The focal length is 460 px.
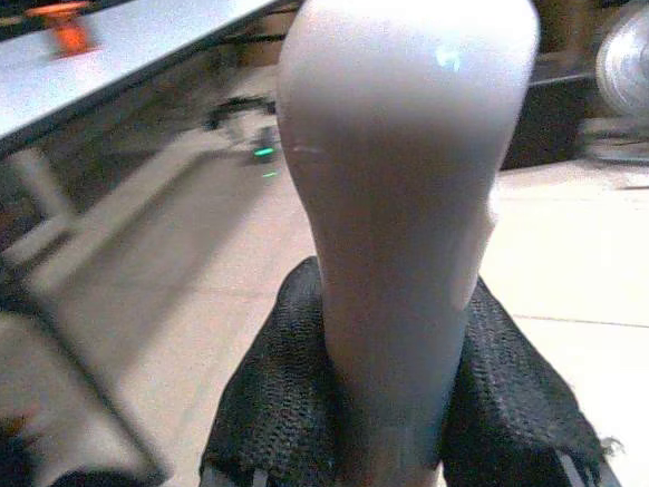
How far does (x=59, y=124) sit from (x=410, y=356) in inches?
26.63

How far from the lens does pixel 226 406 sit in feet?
0.20

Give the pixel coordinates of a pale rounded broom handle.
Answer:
[407,203]

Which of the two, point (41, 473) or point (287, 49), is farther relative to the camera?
point (41, 473)

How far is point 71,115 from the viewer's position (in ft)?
2.04

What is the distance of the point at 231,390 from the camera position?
63 millimetres

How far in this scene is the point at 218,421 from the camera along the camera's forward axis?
61 mm

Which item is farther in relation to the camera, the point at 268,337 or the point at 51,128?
the point at 51,128

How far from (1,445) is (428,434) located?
3.426 ft

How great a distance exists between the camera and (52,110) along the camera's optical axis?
0.62m

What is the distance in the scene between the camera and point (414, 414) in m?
0.06

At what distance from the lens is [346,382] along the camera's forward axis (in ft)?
0.20

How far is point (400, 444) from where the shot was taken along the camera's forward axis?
66 mm

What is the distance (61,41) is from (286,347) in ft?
3.52

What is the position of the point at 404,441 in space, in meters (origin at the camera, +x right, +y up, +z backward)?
(0.012, -0.029, -0.065)

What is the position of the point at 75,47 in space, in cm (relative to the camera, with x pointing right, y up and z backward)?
(-49.5, 39.0, -91.7)

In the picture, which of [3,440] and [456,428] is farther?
[3,440]

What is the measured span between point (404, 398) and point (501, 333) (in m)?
0.02
